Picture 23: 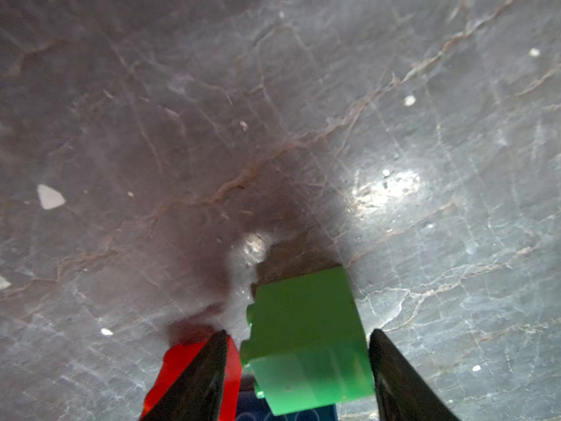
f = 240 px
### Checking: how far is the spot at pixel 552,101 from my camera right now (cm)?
approximately 7.1 cm

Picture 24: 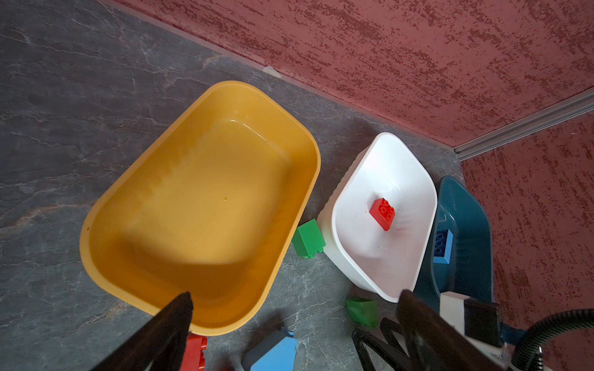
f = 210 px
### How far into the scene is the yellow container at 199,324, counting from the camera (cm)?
approximately 17.7 cm

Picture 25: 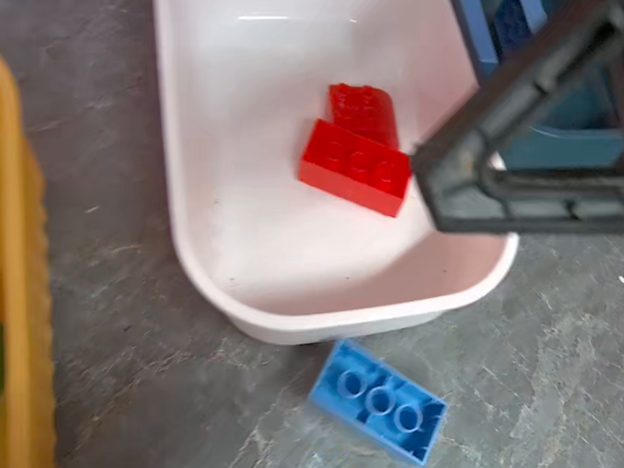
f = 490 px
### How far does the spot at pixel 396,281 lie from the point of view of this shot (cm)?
approximately 28.5 cm

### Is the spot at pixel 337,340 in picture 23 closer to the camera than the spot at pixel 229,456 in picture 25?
yes

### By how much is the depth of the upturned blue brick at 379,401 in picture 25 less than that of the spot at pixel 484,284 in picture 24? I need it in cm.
15.4 cm

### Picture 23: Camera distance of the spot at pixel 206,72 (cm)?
approximately 7.1 cm

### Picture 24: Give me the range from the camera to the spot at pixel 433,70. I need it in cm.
approximately 39.8 cm

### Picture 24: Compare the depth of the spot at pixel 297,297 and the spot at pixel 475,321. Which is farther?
the spot at pixel 297,297

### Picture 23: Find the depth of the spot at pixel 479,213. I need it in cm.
approximately 8.8 cm

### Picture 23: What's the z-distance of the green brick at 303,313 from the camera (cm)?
approximately 8.5 cm

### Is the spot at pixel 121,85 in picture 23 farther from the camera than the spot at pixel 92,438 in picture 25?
no

